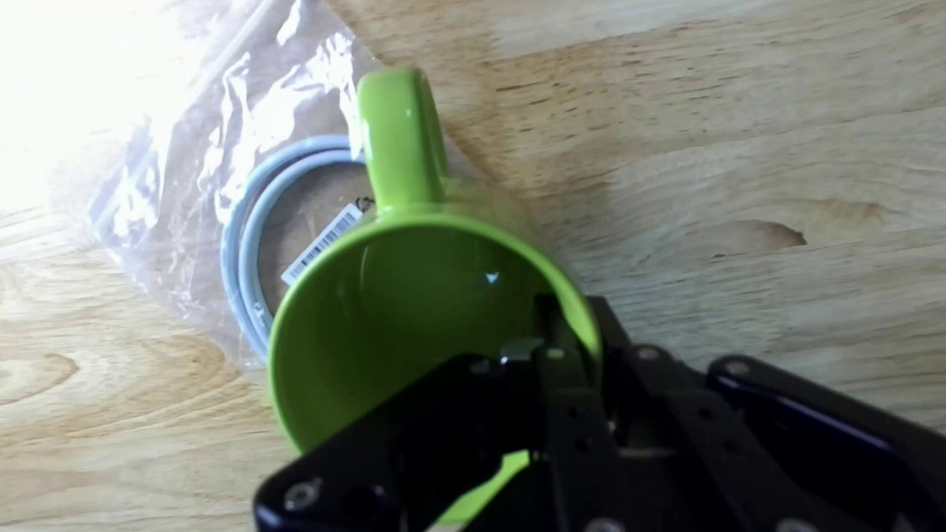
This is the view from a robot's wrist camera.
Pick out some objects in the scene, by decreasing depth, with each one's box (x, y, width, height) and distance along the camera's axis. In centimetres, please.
1. coiled light blue cable: [220, 135, 144, 227], 25.7 cm
2. clear plastic bag: [89, 0, 292, 374], 24.2 cm

